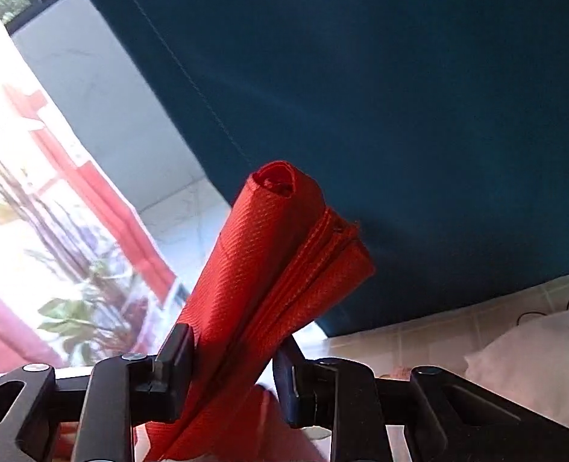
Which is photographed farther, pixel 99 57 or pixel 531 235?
pixel 99 57

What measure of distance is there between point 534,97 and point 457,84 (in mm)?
51

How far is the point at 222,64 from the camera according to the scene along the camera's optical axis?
256mm

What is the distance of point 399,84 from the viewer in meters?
0.242

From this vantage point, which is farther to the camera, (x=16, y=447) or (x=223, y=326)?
(x=223, y=326)

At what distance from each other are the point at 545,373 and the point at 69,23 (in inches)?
76.45

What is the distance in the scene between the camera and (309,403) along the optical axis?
93 mm

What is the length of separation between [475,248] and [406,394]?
0.273 metres

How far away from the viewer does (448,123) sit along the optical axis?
25.5cm

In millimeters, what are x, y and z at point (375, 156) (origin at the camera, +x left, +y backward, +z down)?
(-60, -284, -48)

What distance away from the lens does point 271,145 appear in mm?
293

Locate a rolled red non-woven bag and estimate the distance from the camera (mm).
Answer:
(278, 247), 115 mm

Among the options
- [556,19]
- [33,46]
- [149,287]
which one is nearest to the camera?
[556,19]

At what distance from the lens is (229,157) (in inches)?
12.11

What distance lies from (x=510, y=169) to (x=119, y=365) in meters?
0.271

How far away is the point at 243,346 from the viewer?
120 millimetres

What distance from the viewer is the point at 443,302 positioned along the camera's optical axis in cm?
37.7

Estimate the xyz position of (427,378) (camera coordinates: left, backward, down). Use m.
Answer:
(-0.031, -0.088, 0.031)
